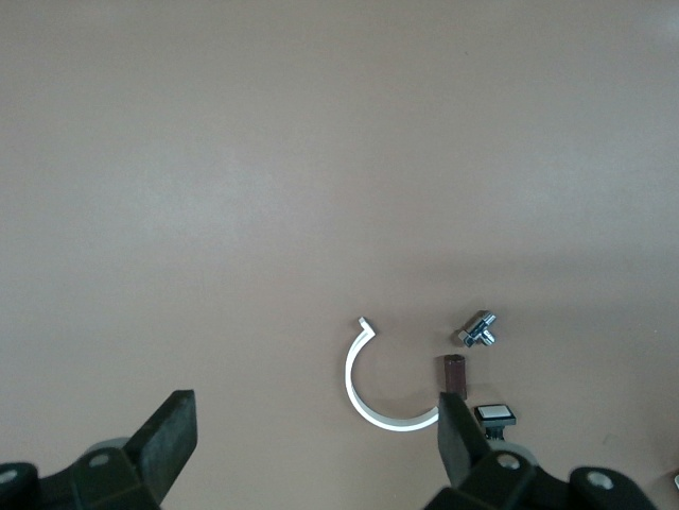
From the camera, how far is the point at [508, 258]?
59.4 centimetres.
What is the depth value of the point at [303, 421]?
61.5 centimetres.
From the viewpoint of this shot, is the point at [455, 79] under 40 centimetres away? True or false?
False.
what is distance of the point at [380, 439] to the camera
61.6 centimetres.
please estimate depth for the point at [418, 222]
59.1 centimetres.
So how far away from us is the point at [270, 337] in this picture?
60.6 centimetres.
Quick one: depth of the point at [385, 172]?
58.6 centimetres.
